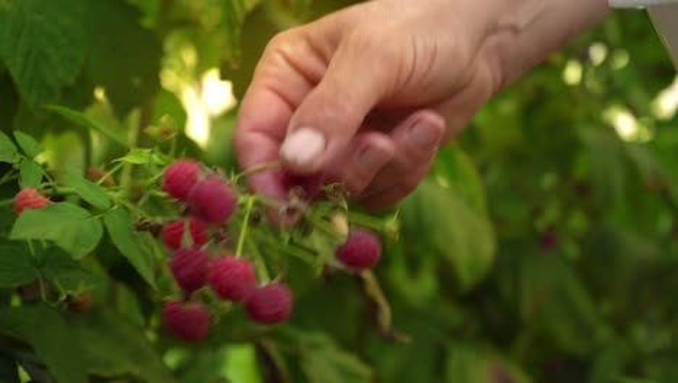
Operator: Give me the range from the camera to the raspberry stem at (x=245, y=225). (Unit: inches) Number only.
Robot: 32.6
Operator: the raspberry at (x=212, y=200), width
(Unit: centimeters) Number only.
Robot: 1.6
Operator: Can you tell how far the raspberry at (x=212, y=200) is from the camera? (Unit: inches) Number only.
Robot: 31.7
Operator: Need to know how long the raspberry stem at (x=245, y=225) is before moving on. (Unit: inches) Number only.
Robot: 0.9
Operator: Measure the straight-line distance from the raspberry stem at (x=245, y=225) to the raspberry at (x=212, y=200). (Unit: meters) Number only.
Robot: 0.028
